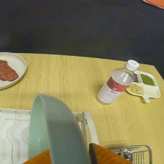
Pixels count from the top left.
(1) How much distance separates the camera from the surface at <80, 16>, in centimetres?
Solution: 52.4 centimetres
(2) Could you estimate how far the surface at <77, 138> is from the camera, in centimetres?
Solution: 10.1 centimetres
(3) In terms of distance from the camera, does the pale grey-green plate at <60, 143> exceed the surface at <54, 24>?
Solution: no
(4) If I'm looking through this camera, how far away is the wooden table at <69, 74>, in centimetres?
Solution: 52.1 centimetres
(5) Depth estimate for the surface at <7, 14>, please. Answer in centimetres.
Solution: 47.8 centimetres
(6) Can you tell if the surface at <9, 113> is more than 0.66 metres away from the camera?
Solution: no
